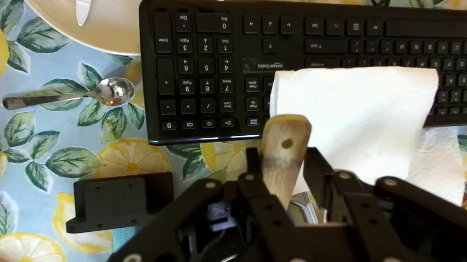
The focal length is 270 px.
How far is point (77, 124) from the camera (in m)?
0.280
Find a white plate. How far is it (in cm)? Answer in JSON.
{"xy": [109, 32], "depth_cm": 26.1}
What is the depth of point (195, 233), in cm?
10.1
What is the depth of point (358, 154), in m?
0.307
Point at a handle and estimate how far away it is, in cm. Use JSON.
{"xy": [287, 127], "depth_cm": 15.4}
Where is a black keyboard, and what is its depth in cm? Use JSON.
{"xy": [217, 44], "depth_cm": 25.1}
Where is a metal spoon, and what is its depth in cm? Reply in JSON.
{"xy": [114, 91], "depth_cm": 26.4}
